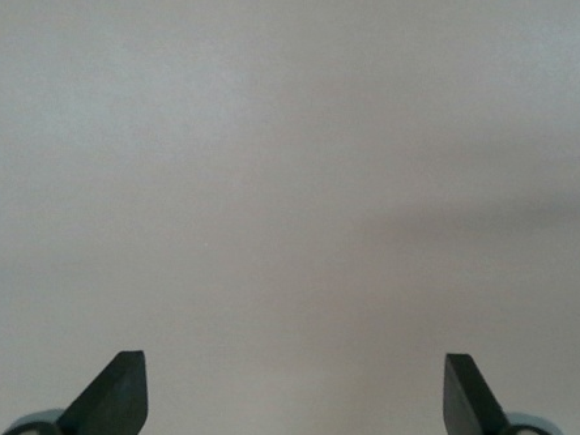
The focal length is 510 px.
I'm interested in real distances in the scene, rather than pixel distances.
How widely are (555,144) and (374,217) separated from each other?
0.749 ft

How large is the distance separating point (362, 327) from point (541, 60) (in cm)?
37.7

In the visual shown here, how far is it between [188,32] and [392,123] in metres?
0.253

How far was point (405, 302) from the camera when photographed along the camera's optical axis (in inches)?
24.16

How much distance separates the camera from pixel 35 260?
0.635 meters

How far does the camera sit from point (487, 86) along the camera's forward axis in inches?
21.92

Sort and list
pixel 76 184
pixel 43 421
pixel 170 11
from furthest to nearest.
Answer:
1. pixel 76 184
2. pixel 170 11
3. pixel 43 421

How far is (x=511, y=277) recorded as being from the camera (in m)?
0.599

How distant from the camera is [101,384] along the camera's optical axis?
13.4cm

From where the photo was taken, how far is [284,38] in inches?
22.16

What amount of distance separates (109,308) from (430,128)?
1.456 ft

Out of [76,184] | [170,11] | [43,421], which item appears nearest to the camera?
[43,421]

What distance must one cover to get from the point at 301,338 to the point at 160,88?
1.123 ft

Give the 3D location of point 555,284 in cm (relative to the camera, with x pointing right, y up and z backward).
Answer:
(32.3, -8.1, -59.6)

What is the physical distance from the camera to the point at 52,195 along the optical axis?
0.617 meters

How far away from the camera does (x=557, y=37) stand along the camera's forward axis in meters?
0.540

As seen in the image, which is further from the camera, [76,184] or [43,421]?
[76,184]

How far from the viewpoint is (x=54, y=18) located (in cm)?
57.7

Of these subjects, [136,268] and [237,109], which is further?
[136,268]

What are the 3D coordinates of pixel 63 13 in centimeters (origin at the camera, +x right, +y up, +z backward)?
(-25.5, 23.0, -57.5)

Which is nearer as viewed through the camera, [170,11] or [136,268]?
[170,11]

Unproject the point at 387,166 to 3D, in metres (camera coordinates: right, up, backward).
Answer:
(0.114, 0.060, -0.583)

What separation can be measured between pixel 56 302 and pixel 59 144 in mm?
194
